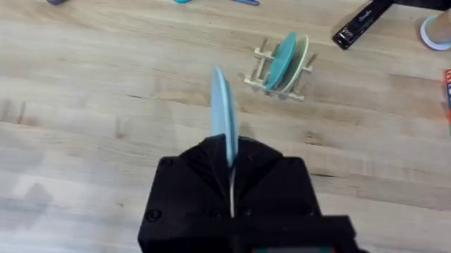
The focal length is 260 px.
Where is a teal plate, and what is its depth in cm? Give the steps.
Pixel: (283, 60)
Edges: (270, 89), (291, 32)
Size in the image = sqrt((291 - 270)^2 + (89 - 32)^2) = 61 px
Physical size ≈ 11.2 cm
Depth = focal length * physical size / size in the image = 260 * 11.2 / 61 = 47.7 cm
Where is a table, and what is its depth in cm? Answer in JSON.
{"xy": [106, 91], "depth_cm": 52.4}
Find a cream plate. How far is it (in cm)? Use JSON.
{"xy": [301, 57], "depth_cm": 42.8}
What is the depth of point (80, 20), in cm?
55.7
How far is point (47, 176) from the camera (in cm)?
48.3
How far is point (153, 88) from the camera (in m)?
0.529
